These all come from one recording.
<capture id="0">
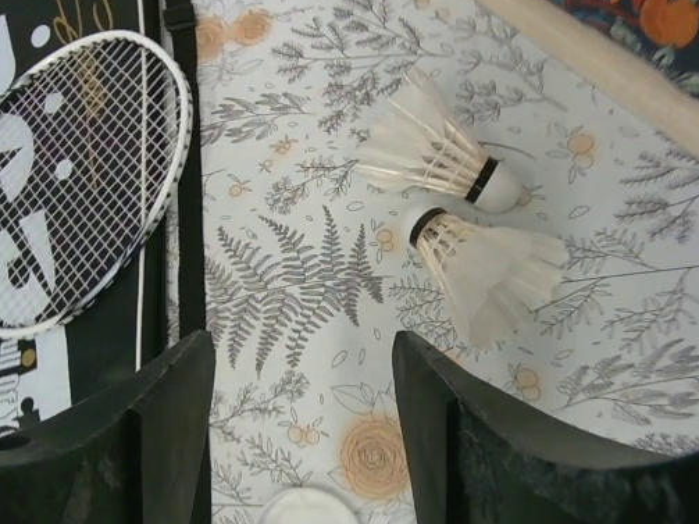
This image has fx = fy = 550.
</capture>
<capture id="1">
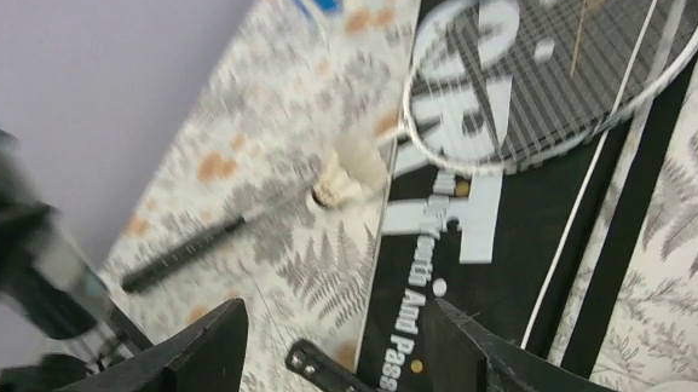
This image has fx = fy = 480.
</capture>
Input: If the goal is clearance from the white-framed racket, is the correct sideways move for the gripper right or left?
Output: left
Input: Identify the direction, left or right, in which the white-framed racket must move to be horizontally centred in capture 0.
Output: right
